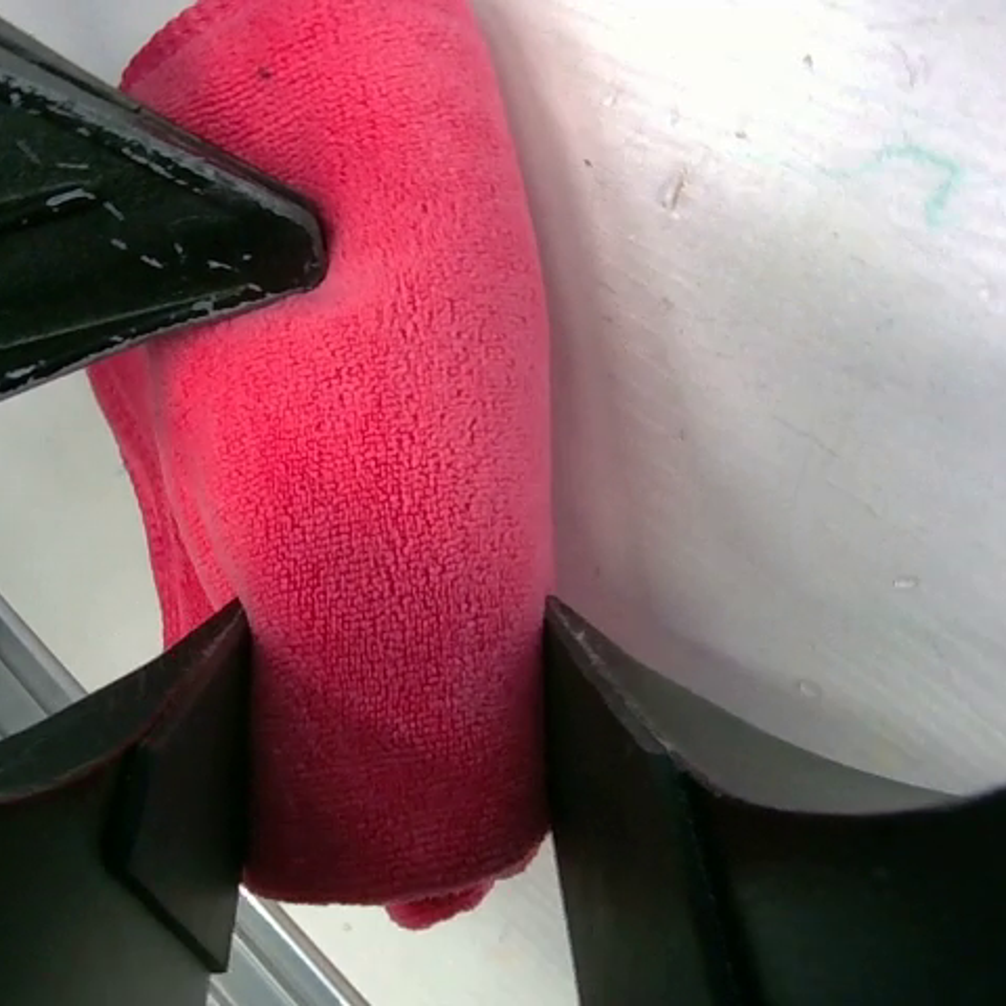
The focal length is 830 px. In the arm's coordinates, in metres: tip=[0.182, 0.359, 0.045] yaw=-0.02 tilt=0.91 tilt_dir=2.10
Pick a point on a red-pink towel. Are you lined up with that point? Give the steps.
Red-pink towel: pixel (336, 449)
Going straight down, the gripper lands at: (398, 615)
Error right in the picture ≈ 0.003 m
Error up in the picture ≈ 0.030 m
Picture right, in the arm's axes = (cos(yaw), sin(yaw)) = (cos(-0.02), sin(-0.02)) = (1.000, -0.020)
Picture up, in the arm's axes = (-sin(yaw), cos(yaw)) = (0.020, 1.000)
Move = error right × picture right + error up × picture up = 0.003 × (1.000, -0.020) + 0.030 × (0.020, 1.000) = (0.004, 0.030) m
Goal = tip + move = (0.182, 0.359) + (0.004, 0.030) = (0.186, 0.389) m
Distance to move = √(0.004² + 0.030²) = 0.030 m
Lined up (within 0.02 m)? 0.030 ≥ 0.02, so no
